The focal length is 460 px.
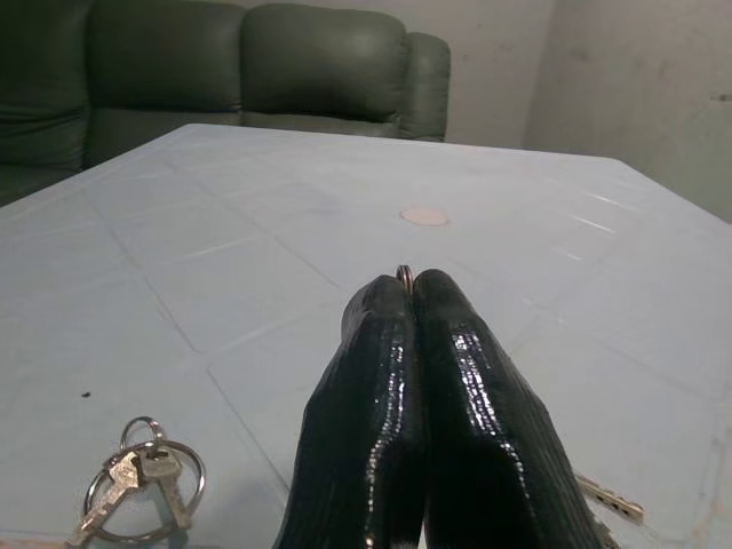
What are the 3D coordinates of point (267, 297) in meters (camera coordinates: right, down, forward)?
(-0.061, 0.020, 0.293)

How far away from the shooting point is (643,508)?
0.177m

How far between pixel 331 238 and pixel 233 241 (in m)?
0.078

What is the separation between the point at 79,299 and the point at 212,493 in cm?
16.5

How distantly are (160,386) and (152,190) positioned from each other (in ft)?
0.949

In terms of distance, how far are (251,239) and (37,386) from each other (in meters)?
0.185

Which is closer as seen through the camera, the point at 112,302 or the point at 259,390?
the point at 259,390

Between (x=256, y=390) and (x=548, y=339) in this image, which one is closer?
(x=256, y=390)

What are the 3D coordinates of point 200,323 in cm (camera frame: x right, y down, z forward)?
(-9.2, 3.3, 26.3)

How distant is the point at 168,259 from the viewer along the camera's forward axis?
1.074 ft

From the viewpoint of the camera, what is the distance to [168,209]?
1.340ft

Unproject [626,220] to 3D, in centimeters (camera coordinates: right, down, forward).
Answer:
(28.5, -4.9, 49.3)

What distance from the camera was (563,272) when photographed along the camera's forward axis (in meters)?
0.360

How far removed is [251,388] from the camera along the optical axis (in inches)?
8.70

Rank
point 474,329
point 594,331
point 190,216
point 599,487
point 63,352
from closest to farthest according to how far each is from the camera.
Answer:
point 474,329
point 599,487
point 63,352
point 594,331
point 190,216

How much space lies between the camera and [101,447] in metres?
0.185

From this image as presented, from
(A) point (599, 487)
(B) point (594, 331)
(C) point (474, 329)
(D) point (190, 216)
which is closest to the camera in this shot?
(C) point (474, 329)

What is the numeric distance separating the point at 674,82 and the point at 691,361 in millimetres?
922

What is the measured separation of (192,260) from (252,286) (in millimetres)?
57

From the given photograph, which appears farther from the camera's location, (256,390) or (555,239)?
(555,239)

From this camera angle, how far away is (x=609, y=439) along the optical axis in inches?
8.19

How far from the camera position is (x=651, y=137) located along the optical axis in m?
0.996

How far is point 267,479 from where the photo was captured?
0.586 feet
